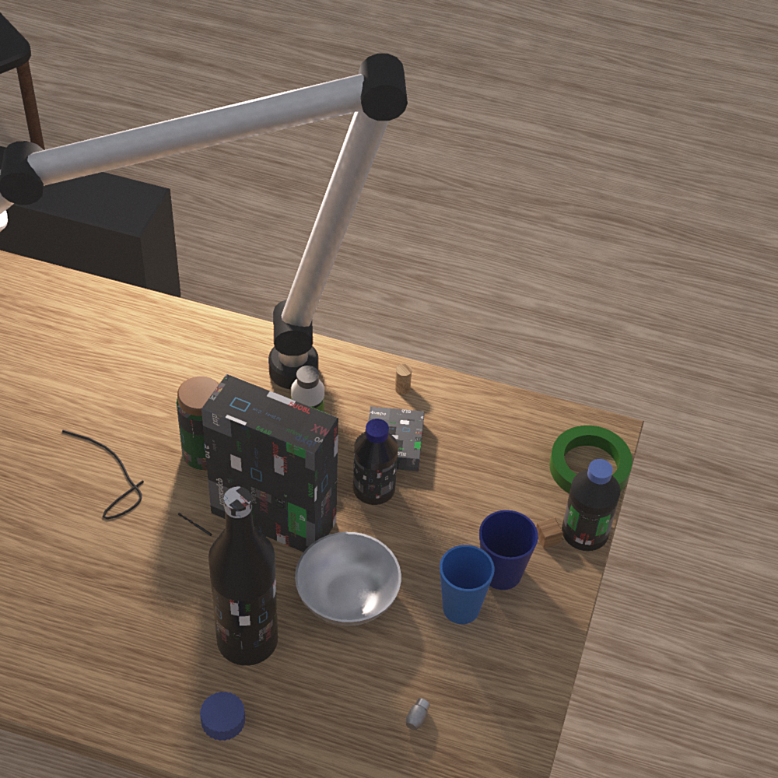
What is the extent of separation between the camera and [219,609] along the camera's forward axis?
5.725 ft

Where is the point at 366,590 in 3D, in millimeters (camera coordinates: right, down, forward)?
(-29, 256, 1897)

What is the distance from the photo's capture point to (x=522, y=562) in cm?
185.0

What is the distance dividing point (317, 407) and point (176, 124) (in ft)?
1.46

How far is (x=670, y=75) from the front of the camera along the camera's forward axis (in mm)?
3871

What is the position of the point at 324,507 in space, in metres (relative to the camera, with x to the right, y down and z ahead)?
(-0.081, 0.151, 1.887)

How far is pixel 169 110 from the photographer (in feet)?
12.16

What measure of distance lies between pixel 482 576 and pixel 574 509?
0.500ft

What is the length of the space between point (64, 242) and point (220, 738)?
1544 millimetres

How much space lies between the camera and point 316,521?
6.145 ft

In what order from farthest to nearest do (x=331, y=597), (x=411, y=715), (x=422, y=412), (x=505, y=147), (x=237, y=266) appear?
1. (x=505, y=147)
2. (x=237, y=266)
3. (x=422, y=412)
4. (x=331, y=597)
5. (x=411, y=715)

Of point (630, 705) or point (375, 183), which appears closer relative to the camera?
point (630, 705)

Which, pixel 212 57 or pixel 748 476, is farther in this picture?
pixel 212 57

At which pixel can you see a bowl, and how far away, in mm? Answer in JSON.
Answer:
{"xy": [348, 578], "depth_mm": 1907}

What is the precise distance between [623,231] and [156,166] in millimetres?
1124

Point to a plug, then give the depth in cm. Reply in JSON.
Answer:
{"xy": [418, 714], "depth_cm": 176.9}

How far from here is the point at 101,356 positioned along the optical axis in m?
2.13

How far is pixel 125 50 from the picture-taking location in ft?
12.63

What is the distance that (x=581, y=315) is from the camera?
3314mm
